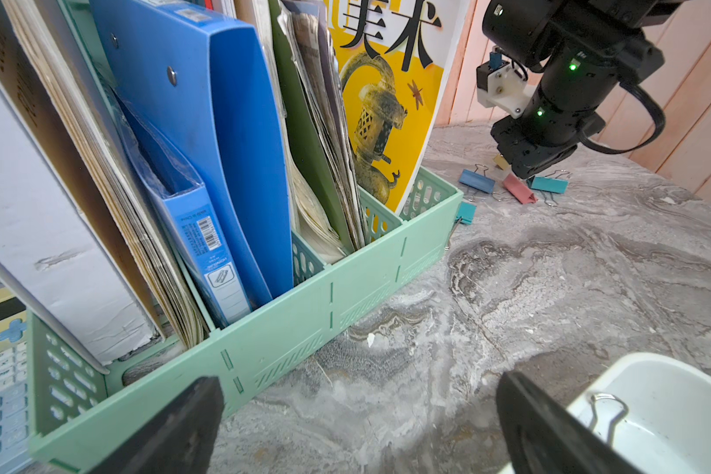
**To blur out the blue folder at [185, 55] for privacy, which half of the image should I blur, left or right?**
left

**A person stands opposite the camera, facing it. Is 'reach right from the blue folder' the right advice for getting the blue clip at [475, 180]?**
no

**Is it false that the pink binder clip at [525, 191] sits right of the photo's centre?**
no

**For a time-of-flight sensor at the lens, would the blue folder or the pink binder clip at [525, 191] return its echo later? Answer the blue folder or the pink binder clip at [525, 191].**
the pink binder clip

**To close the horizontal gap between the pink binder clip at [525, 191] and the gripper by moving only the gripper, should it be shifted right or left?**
right

